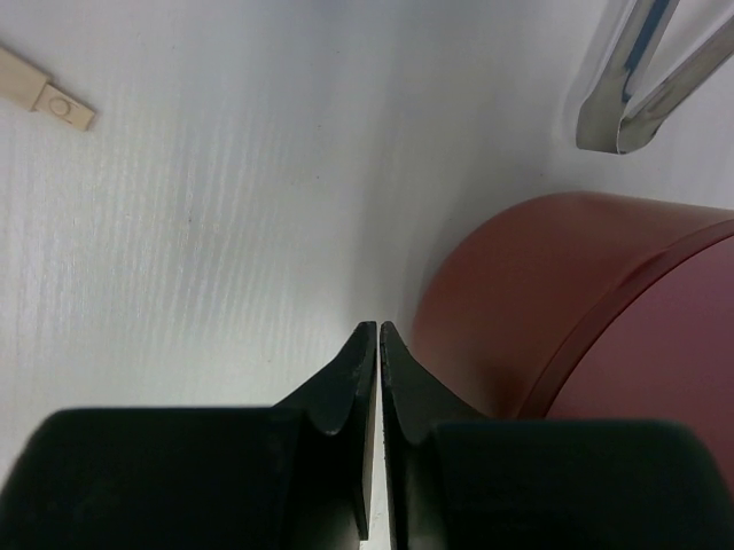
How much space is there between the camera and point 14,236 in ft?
0.49

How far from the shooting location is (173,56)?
148mm

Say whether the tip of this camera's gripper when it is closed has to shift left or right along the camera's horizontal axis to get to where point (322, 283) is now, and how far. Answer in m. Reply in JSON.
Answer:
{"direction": "left", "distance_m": 0.022}

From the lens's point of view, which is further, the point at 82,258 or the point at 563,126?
the point at 563,126

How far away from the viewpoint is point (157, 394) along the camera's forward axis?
180 mm

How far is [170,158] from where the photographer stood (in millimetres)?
157

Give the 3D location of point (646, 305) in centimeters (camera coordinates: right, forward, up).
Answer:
(6.5, 10.5, -0.7)

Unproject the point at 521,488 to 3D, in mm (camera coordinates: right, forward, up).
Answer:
(10, 30, -15)

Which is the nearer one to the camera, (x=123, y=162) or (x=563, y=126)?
(x=123, y=162)

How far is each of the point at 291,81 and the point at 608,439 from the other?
0.16 metres

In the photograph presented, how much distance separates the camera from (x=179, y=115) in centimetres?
15.3

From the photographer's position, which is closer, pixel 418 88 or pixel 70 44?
pixel 70 44

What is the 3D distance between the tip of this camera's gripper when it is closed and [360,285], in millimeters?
45

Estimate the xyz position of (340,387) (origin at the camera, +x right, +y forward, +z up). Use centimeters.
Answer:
(-0.7, 9.0, -2.3)

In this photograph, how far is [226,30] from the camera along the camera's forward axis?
0.15 metres

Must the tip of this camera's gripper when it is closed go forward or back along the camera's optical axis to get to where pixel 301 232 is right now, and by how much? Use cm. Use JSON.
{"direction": "forward", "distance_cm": 2.8}

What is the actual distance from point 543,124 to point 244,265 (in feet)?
0.46

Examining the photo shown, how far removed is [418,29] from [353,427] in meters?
0.15

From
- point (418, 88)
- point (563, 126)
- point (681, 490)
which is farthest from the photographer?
point (563, 126)

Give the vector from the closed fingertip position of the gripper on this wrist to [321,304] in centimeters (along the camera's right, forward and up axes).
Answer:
(-2.2, 3.9, 0.7)

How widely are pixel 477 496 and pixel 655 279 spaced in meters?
0.10

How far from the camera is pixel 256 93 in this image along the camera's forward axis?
158mm

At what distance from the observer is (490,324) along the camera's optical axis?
14.2cm

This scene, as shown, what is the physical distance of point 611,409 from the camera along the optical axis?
0.11 meters

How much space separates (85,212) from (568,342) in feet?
0.52

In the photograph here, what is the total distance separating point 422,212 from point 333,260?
0.141 ft

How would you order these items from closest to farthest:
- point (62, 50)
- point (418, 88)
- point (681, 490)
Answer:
point (681, 490), point (62, 50), point (418, 88)
